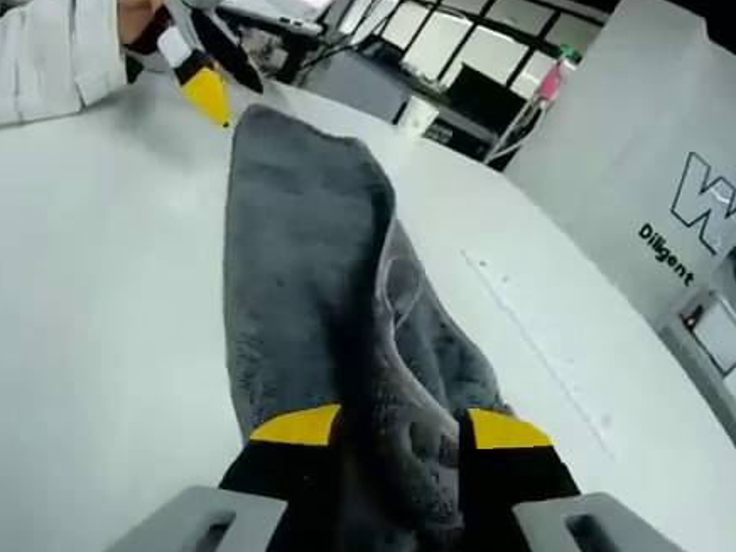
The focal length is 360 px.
Operator: I'm trying to figure out if the towel at (x=313, y=284) or point (x=363, y=100) is closer to the camera. Which? Format: JSON
Robot: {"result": "towel at (x=313, y=284)"}
Operator: If you stretched a string from the towel at (x=313, y=284) straight to point (x=292, y=34), how long would it be? (Unit: inches) Round it. Format: JSON
Robot: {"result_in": 17}
Operator: In this picture, how far from the camera is point (x=321, y=159)? (Unit: inches) Round it. Format: JSON
Robot: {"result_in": 15}
Operator: how far away is point (x=404, y=22) from the camera in this shot
(Unit: inches) Round it. Format: JSON
Robot: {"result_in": 176}
Operator: Between point (x=598, y=93) and point (x=677, y=162), which is at greater depth? Format: JSON
Robot: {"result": "point (x=598, y=93)"}
